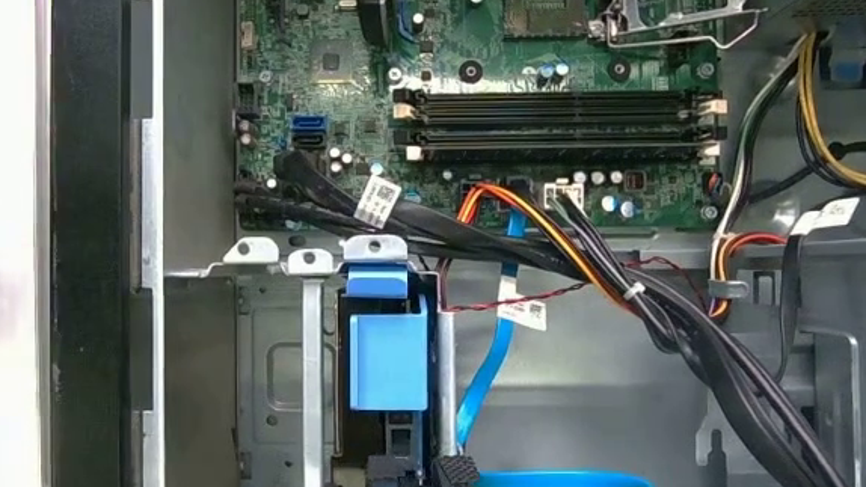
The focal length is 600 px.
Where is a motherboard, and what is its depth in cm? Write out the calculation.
Location: (424, 50)
Edges: (240, 57), (717, 57)
Size in the image = 717 − 240 = 477 px
Physical size ≈ 24.3 cm
Depth = focal length × physical size ÷ size in the image = 600 × 24.3 ÷ 477 = 30.6 cm
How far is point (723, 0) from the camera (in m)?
0.28
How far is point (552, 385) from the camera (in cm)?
31.9
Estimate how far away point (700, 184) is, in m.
0.30
